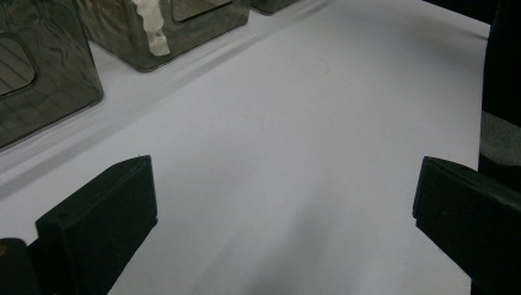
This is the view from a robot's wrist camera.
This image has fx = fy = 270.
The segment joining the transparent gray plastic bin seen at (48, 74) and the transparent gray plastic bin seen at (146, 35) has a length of 0.073 meters.
